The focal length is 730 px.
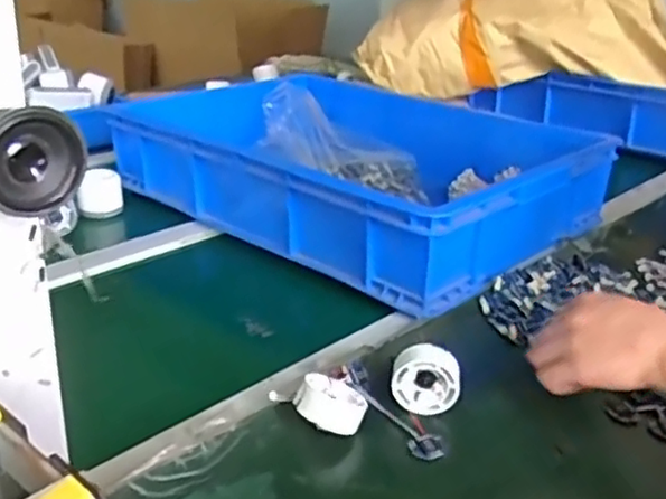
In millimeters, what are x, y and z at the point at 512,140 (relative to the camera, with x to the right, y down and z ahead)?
(261, -159, 1061)

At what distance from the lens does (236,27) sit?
2.44m

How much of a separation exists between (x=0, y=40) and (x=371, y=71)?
1.07 m

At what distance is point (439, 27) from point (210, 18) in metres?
1.33

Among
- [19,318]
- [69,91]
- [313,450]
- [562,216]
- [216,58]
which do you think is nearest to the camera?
[19,318]

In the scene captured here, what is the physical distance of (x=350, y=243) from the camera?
775 mm

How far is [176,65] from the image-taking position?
8.536 ft

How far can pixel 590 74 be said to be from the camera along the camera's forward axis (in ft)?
4.30

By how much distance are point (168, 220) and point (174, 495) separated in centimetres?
58.4

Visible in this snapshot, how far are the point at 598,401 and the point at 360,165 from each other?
479 mm

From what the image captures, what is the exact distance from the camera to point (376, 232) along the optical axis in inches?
29.20

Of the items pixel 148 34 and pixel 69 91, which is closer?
pixel 69 91

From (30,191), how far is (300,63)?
1505 millimetres

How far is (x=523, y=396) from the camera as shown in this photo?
0.64m

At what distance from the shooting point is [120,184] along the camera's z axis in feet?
3.26

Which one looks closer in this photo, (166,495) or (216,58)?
(166,495)

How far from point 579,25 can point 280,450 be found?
41.88 inches

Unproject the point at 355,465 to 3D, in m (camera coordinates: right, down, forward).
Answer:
(0.017, 0.163, 0.547)

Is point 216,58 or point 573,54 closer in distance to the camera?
point 573,54

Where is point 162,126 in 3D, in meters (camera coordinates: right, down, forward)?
(-0.231, -0.167, 0.992)

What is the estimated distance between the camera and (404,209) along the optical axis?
70.4 cm

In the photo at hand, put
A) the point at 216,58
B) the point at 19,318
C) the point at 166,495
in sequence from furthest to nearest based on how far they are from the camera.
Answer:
the point at 216,58
the point at 166,495
the point at 19,318

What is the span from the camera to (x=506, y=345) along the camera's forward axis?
710mm
